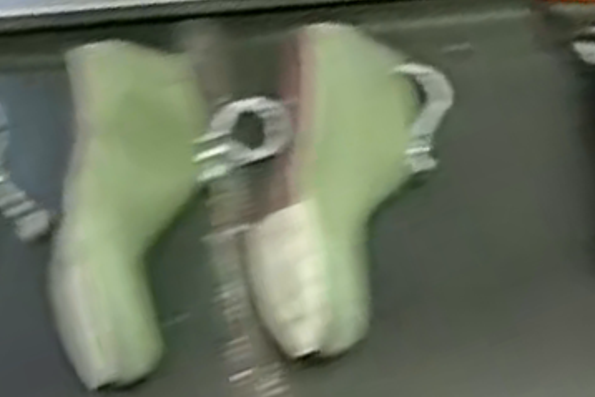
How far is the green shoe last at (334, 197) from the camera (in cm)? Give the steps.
Opposite edges: (380, 42), (289, 359)
Real size ≈ 22.1 cm
Size in the image = √((380 - 289)² + (359 - 42)²) = 330 px
Focal length ≈ 1180 px
Distance = focal length × real size / size in the image = 1180 × 22.1 / 330 = 79.0 cm
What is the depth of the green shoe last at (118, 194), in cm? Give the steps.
Opposite edges: (140, 44), (112, 385)
Real size ≈ 22.8 cm
Size in the image = √((140 - 112)² + (385 - 44)²) = 342 px
Distance = focal length × real size / size in the image = 1180 × 22.8 / 342 = 78.7 cm
